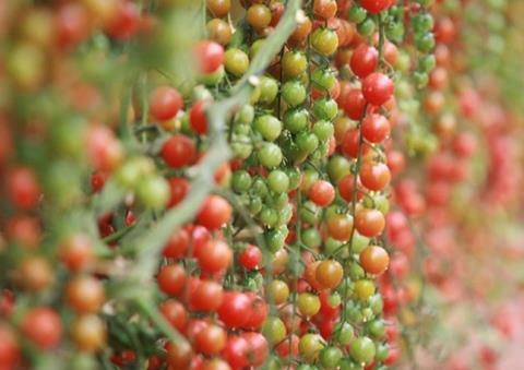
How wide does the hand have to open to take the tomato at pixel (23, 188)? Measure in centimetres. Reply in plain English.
The tomato at pixel (23, 188) is roughly 2.4 centimeters across.
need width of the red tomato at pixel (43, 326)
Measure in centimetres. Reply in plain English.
The red tomato at pixel (43, 326) is roughly 2.6 centimeters across.
